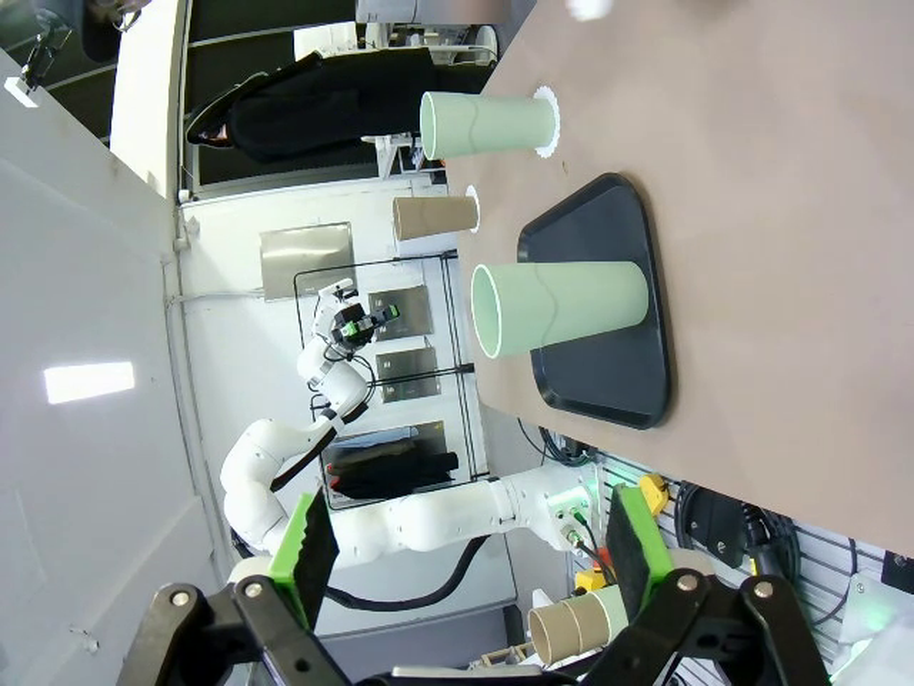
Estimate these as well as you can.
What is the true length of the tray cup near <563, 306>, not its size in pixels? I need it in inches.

6.8 in

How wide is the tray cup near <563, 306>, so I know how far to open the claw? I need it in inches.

2.8 in

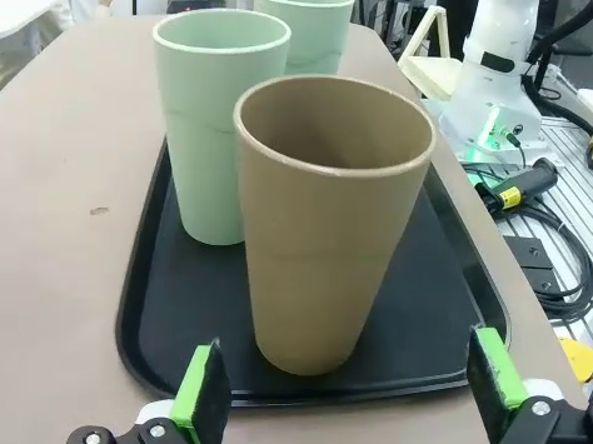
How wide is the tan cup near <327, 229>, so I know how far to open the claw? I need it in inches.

2.9 in

